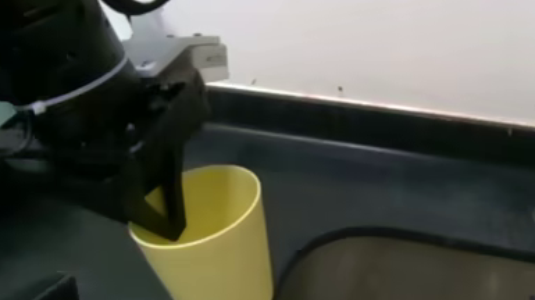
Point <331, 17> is 134mm above the counter.
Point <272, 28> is 118mm above the counter.
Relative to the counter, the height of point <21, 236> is 0mm.
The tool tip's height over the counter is 163mm.
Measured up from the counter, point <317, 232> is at 0mm.
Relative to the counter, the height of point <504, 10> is 154mm.
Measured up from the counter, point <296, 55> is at 90mm.
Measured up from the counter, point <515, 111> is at 56mm.
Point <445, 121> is 42mm above the counter.
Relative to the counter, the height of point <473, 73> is 91mm.
